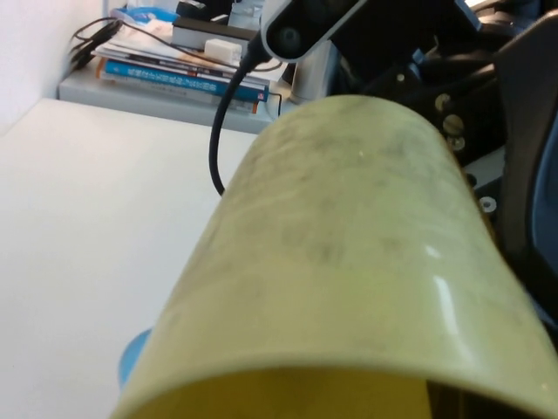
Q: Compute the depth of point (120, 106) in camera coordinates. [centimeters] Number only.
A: 117.5
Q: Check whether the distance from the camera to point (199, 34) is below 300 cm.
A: Yes.
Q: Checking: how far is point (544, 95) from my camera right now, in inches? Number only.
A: 5.5
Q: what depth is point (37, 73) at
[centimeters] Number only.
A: 99.9
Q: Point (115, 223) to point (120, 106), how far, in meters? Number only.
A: 0.570
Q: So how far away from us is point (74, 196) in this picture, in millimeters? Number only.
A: 724
